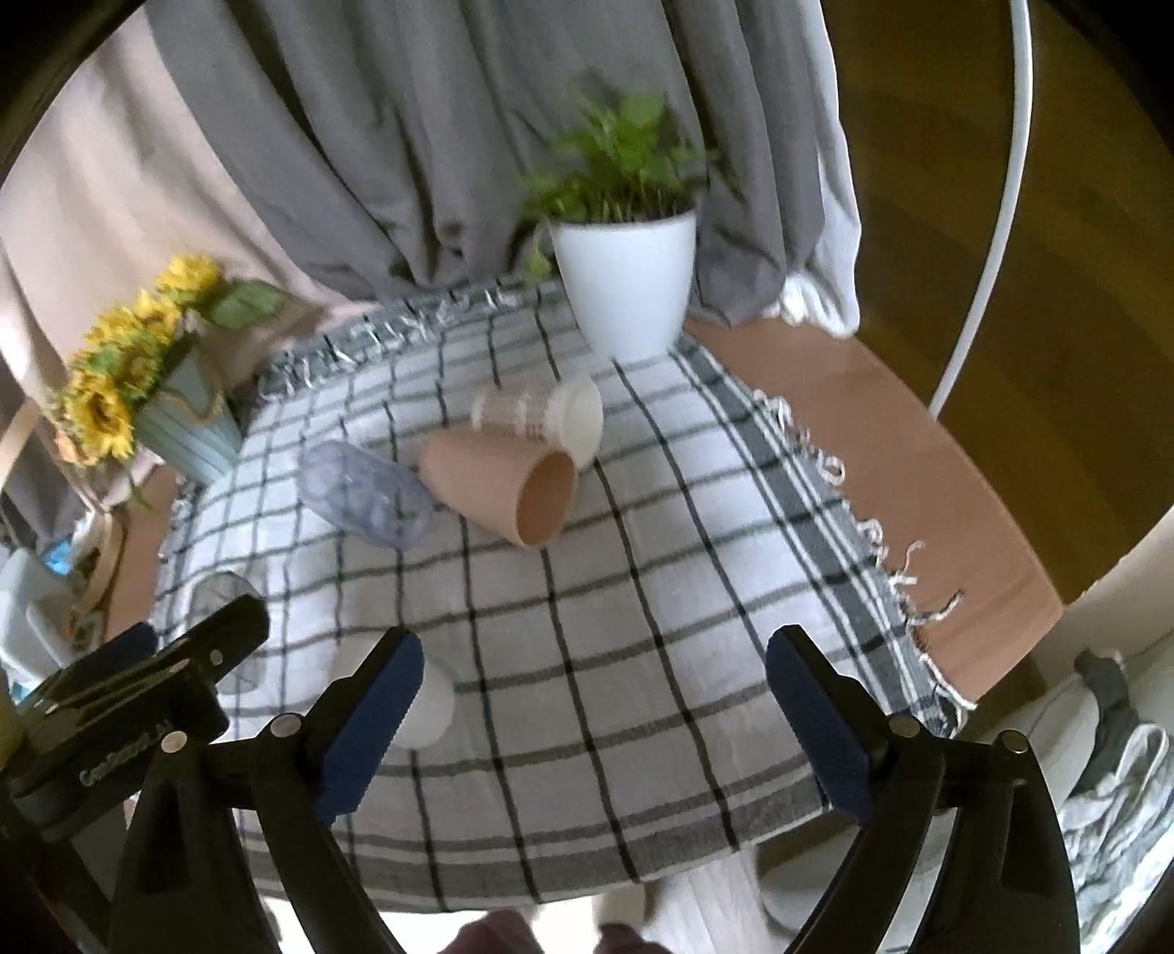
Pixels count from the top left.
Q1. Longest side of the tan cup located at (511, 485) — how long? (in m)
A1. Approximately 0.120 meters

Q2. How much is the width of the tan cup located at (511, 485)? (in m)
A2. Approximately 0.064 meters

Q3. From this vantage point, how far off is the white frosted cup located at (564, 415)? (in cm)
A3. Approximately 32.8 centimeters

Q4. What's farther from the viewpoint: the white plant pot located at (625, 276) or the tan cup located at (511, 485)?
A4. The white plant pot

